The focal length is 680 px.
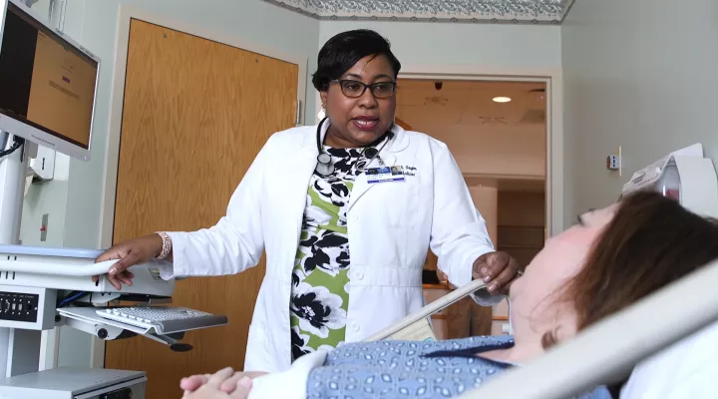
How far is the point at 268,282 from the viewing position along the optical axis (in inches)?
69.8

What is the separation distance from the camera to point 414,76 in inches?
141

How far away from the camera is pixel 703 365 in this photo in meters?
0.74

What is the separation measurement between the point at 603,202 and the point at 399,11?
5.12 feet

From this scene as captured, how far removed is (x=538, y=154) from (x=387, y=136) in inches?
231

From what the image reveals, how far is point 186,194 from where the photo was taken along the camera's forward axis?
10.00 ft

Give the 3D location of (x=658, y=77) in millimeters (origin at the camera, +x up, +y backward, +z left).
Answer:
(391, -2170, -959)

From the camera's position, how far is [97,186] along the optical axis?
276 centimetres

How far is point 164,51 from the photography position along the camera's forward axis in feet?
9.94

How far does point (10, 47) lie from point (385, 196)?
102 cm

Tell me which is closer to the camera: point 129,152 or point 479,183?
point 129,152

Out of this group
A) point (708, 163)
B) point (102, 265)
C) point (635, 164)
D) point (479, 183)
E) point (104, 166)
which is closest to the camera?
point (102, 265)

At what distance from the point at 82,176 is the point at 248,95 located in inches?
36.0

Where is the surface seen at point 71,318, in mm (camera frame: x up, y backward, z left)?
(-287, -1634, 693)

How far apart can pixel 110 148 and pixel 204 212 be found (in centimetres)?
51

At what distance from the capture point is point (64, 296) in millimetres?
1661

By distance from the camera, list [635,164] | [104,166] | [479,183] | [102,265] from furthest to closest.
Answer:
[479,183], [104,166], [635,164], [102,265]

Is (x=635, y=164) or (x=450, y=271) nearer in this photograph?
(x=450, y=271)

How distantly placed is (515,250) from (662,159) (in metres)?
7.79

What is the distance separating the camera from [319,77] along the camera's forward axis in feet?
6.11

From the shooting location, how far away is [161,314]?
1596 millimetres

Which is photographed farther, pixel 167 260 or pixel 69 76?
pixel 69 76

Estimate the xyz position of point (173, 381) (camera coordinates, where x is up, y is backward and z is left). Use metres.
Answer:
(-0.79, -2.95, 0.81)
